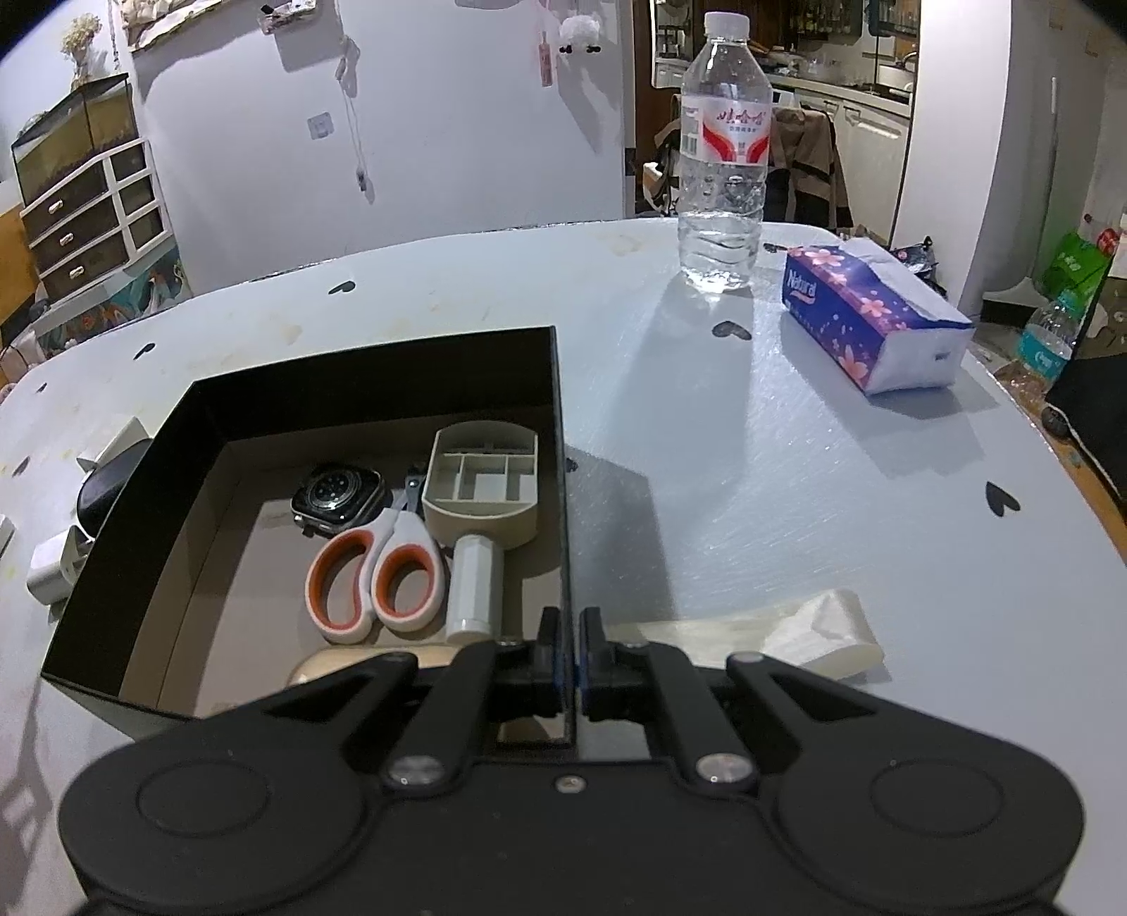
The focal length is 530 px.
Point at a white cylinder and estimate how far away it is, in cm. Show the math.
Position in the image: (476, 585)
Edge pixels: (450, 587), (503, 592)
Size in pixels = √((503 - 450)² + (592 - 587)²) = 53 px
True size ≈ 2.0 cm
Distance from the camera = focal length · true size / size in pixels = 530 · 2.0 / 53 = 20.0 cm
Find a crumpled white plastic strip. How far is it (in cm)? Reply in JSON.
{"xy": [818, 635], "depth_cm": 16.9}
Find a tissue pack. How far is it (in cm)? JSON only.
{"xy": [870, 318], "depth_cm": 25.8}
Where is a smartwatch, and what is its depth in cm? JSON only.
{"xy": [339, 497], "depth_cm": 23.1}
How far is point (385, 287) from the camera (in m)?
0.423
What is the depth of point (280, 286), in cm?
46.5
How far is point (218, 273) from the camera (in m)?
1.021
